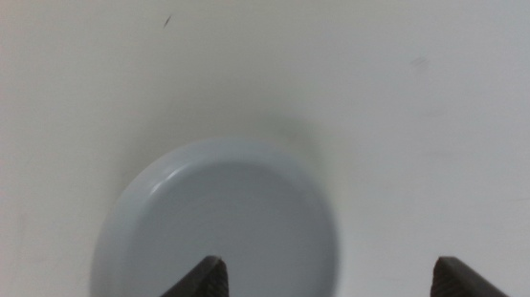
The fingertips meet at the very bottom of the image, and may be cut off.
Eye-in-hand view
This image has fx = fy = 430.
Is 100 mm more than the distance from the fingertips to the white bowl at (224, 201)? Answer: No.
